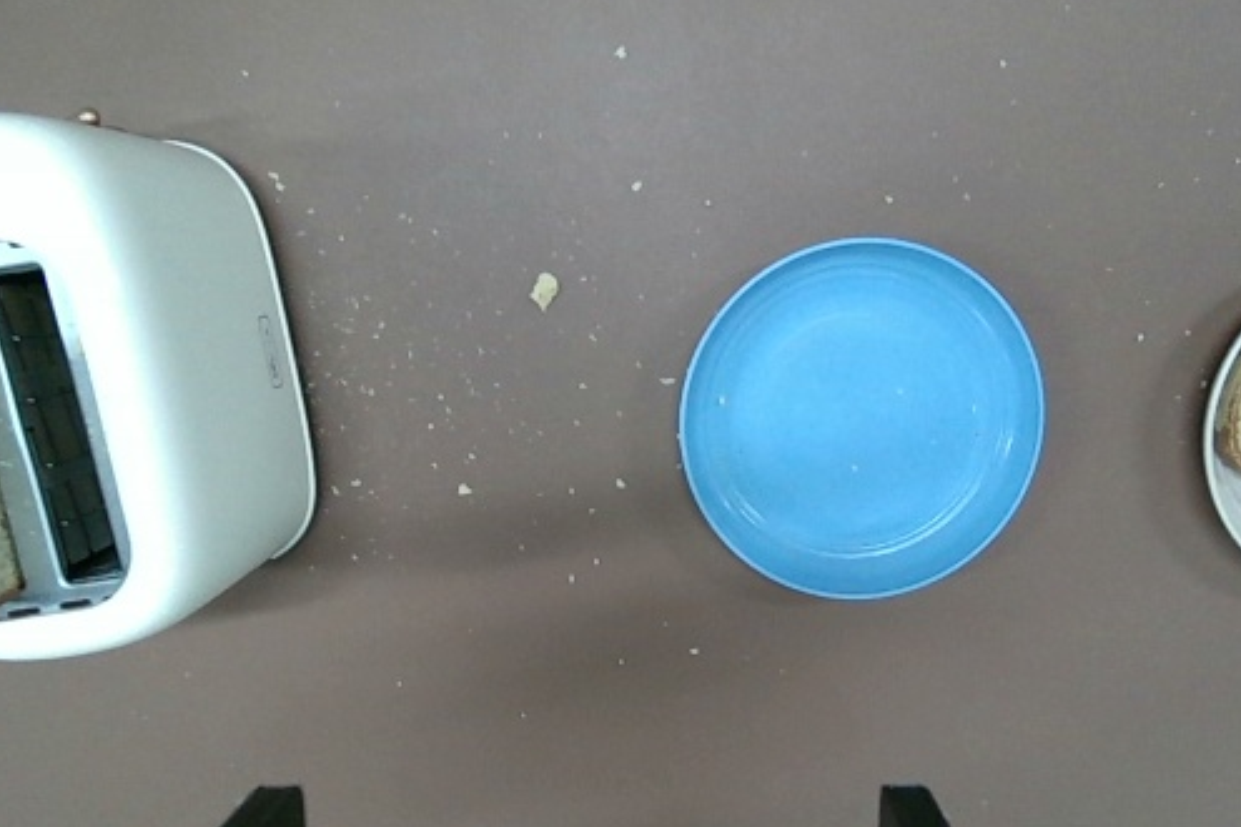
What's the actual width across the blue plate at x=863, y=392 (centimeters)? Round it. about 20 cm
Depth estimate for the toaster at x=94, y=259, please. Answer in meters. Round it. about 0.38 m
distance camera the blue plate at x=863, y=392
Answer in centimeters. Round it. about 54 cm
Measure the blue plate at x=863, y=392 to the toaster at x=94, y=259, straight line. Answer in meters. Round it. about 0.38 m
